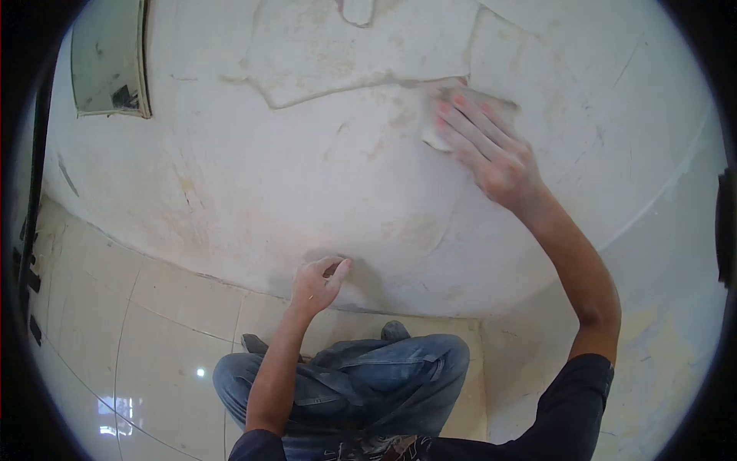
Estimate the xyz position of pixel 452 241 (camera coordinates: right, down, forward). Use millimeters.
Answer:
(134, 23, 387)

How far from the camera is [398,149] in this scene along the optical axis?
248 mm

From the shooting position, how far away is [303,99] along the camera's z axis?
0.659 feet

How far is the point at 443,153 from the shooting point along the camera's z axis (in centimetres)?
24.2

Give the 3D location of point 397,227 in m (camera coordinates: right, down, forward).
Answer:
(0.036, -0.002, 0.363)

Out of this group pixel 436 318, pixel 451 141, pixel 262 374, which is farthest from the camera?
pixel 436 318

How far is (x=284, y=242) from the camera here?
0.41 meters

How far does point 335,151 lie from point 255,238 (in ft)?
0.82

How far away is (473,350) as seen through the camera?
74.5 cm

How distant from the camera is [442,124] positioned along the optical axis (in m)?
0.21

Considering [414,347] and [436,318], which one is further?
[436,318]

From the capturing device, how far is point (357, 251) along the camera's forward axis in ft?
1.38

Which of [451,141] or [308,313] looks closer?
[451,141]

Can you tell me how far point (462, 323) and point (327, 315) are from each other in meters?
0.48

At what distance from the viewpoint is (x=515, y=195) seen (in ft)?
0.70

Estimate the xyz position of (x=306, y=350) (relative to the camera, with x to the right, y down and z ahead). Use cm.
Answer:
(-17.7, 31.9, 54.0)

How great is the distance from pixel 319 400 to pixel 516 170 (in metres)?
0.50

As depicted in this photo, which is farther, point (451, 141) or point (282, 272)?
point (282, 272)

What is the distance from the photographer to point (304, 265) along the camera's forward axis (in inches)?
14.83

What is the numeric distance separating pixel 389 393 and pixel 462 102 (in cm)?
54.5

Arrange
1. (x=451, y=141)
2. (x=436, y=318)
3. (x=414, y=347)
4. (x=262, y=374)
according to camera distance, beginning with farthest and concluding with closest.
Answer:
(x=436, y=318), (x=414, y=347), (x=262, y=374), (x=451, y=141)

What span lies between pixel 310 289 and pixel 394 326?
0.33 m

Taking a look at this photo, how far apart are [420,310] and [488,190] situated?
1.733 feet
